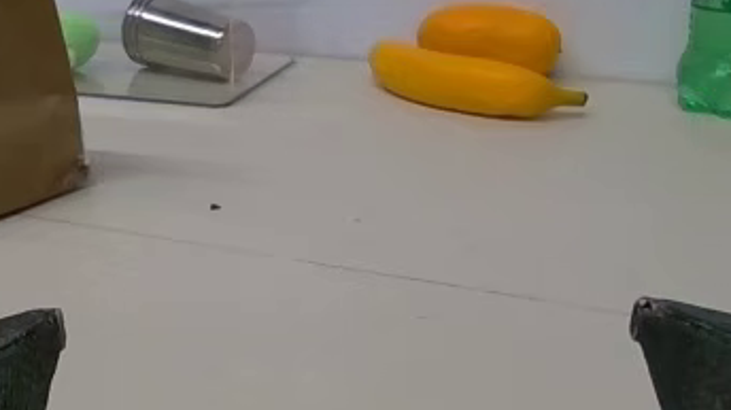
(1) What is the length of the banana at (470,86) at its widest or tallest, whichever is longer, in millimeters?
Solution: Probably 152 millimeters.
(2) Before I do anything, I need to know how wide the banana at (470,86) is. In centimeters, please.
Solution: Roughly 3.7 centimeters.
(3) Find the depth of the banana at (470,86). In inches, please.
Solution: It's about 22.2 inches away.
